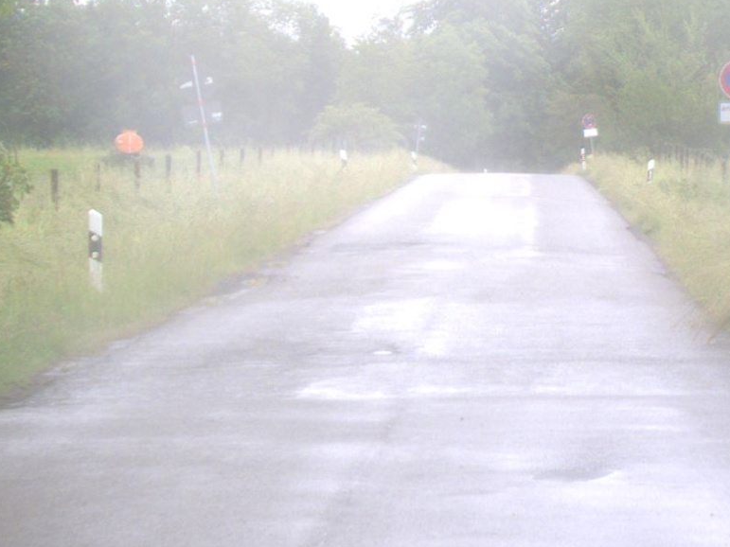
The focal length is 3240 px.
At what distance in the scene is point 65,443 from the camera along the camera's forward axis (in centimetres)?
1730

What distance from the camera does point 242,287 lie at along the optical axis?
34.8 m

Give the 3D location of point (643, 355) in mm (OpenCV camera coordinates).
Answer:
(2040, 596, 23792)

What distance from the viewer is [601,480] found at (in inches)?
592

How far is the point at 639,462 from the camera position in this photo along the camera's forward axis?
52.3 feet

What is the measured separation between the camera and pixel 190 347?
2561 centimetres

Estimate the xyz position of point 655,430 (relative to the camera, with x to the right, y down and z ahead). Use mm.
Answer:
(1588, 848, 17683)

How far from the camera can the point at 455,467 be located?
613 inches

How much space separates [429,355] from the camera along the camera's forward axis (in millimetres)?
24101

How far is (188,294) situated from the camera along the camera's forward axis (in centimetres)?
3200

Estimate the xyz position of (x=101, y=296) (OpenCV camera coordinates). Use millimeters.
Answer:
(-2318, 201, 28783)

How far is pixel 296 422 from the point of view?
60.7ft
